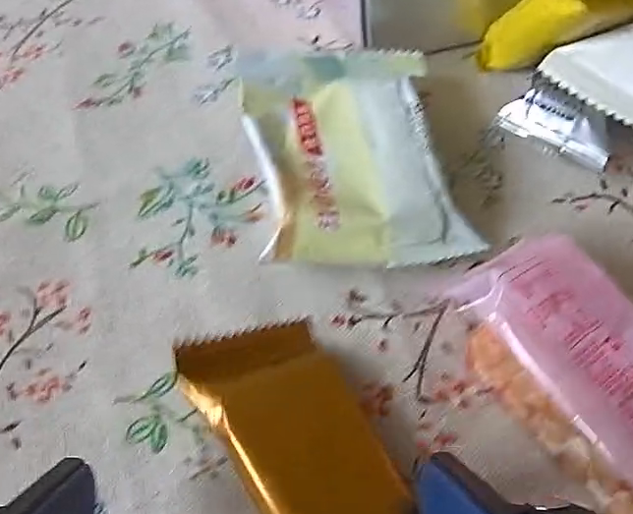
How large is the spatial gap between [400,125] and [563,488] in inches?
4.42

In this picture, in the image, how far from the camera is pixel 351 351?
0.623 ft

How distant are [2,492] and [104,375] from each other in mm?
42

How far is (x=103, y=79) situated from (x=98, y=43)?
0.024 meters

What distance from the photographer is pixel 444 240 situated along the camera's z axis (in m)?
0.201

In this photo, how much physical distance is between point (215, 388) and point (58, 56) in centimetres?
17.2

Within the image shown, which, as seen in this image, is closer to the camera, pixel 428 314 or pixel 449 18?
pixel 428 314

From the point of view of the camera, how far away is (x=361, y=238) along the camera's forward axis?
0.650 feet

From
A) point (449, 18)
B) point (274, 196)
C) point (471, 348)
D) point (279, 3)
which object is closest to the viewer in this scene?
point (471, 348)

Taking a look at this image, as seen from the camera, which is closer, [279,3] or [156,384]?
[156,384]

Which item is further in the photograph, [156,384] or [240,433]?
[156,384]

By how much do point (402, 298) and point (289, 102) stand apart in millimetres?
74

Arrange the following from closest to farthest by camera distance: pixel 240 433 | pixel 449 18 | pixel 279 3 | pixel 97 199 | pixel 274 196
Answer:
pixel 240 433, pixel 274 196, pixel 97 199, pixel 449 18, pixel 279 3

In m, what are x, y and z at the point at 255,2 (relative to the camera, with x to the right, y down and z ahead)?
(-0.024, -0.103, 0.284)

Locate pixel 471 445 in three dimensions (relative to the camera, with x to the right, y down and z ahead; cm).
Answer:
(3.8, 4.5, 17.2)

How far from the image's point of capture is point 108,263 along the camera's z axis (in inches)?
8.28

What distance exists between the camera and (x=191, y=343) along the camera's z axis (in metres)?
0.177

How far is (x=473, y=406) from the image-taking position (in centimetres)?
17.9

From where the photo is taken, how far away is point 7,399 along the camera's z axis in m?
0.184

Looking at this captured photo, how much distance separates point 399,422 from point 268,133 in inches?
3.78

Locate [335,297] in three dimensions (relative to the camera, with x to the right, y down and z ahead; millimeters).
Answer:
(5, 11, 200)

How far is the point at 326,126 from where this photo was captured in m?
0.221

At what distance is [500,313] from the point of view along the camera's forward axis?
168 mm
